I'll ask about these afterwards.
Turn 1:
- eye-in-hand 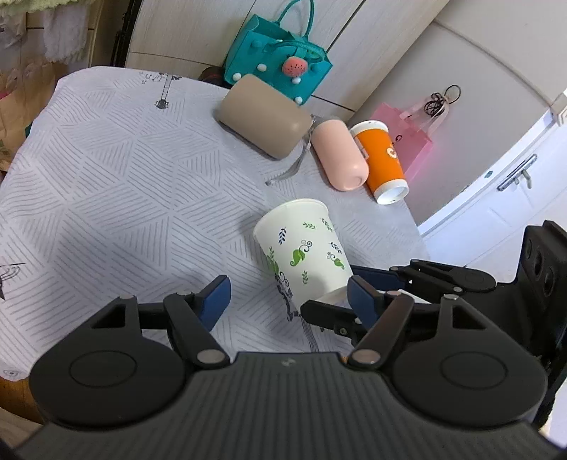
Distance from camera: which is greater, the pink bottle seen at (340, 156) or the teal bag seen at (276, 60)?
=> The teal bag.
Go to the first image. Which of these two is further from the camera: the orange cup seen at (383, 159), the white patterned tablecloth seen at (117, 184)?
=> The orange cup.
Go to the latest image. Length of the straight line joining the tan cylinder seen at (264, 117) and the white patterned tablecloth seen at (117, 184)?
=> 18.1 centimeters.
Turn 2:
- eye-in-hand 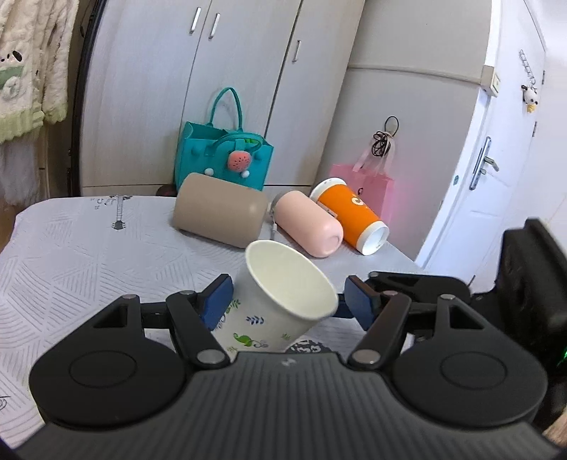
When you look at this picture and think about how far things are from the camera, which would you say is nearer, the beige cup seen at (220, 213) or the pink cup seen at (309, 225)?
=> The beige cup.
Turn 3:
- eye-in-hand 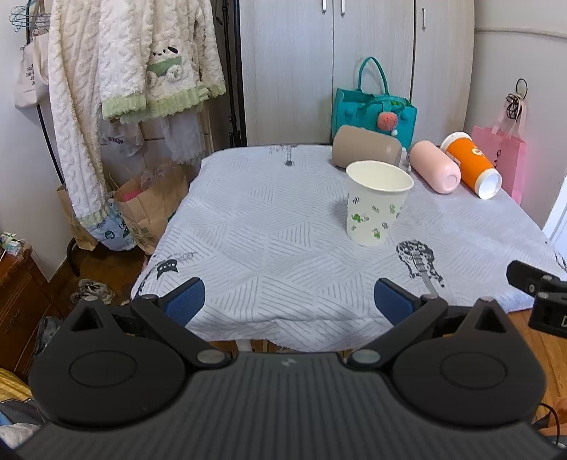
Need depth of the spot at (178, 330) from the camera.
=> 7.1 centimeters.
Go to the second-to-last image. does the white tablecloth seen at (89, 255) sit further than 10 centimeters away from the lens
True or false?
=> True.
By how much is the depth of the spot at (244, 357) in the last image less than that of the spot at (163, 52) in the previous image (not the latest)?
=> 59.2 centimeters.
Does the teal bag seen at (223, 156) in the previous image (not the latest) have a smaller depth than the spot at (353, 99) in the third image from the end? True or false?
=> True.
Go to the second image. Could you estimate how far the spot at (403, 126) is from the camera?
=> 90.5 centimeters.
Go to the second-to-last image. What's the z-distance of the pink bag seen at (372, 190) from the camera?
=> 95.3 centimeters.
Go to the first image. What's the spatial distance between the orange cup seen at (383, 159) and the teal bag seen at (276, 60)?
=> 48.3 centimeters.
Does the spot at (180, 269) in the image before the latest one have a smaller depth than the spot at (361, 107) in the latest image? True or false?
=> True.
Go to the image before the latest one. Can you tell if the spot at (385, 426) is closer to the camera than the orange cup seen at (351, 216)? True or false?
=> True.
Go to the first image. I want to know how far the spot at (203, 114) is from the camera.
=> 32.2 centimeters.
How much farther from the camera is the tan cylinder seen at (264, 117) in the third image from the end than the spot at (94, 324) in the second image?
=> 23.0 centimeters.
